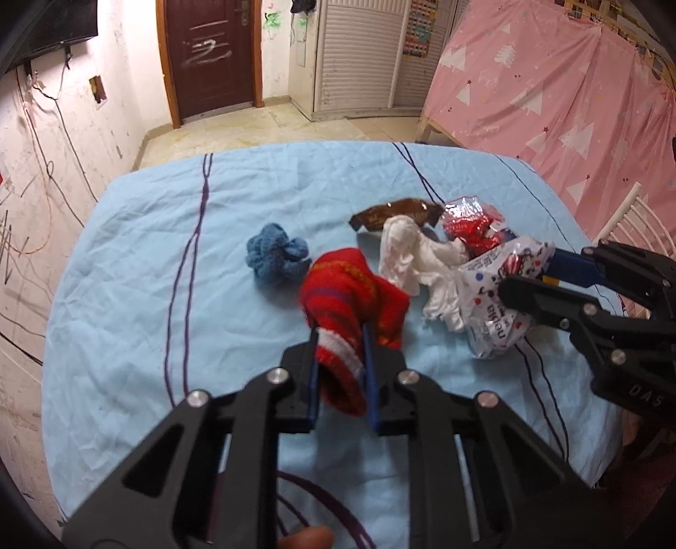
deeper object, point (x=204, y=356) vs point (x=305, y=356): point (x=204, y=356)
deeper object, point (x=497, y=137) vs point (x=276, y=259): point (x=497, y=137)
deeper object, point (x=157, y=287) vs point (x=381, y=148): point (x=381, y=148)
Euclidean point (x=157, y=287)–point (x=204, y=356) (inches): 2.4
depth reading for point (x=244, y=190) (inches): 7.7
real distance point (x=244, y=190) to point (x=497, y=137) (inches): 62.6
point (x=381, y=148) → point (x=305, y=356) length (inches): 9.3
